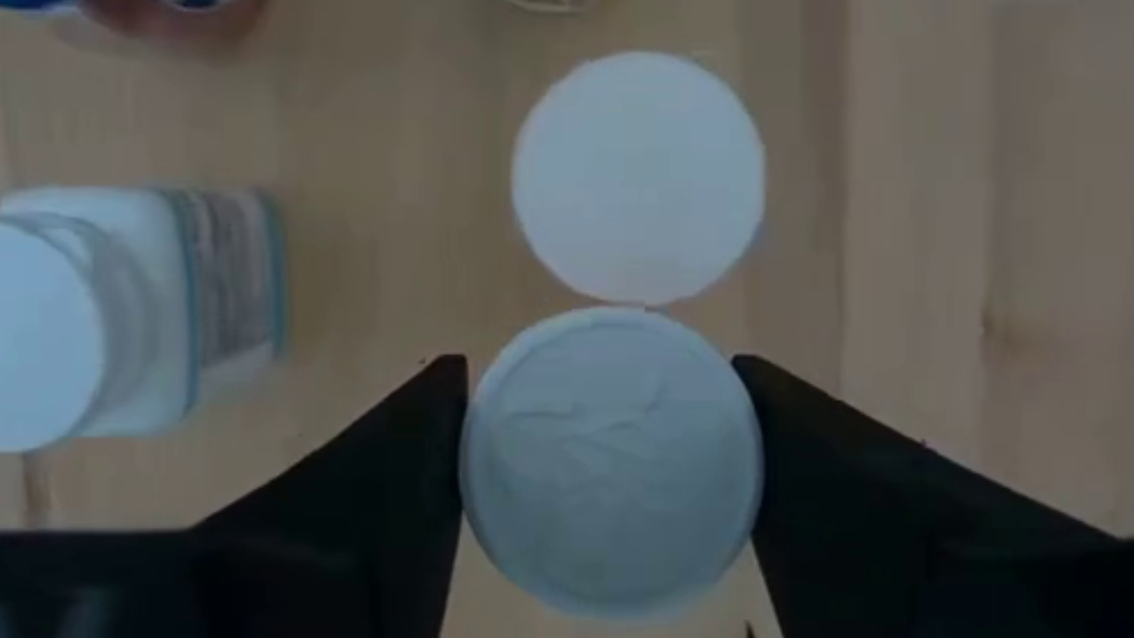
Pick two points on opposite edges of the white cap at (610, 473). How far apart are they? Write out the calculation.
Real size ≈ 3.7 cm
Edge pixels: (610, 309), (610, 616)
Size in pixels = 616 - 309 = 307 px
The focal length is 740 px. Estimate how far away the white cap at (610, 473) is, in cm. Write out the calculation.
Depth = focal length · real size / size in pixels = 740 · 3.7 / 307 = 8.9 cm
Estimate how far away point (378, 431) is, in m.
0.080
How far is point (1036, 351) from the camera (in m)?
0.241
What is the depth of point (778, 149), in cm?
23.6
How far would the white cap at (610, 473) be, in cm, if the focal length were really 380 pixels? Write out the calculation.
Depth = focal length · real size / size in pixels = 380 · 3.7 / 307 = 4.6 cm
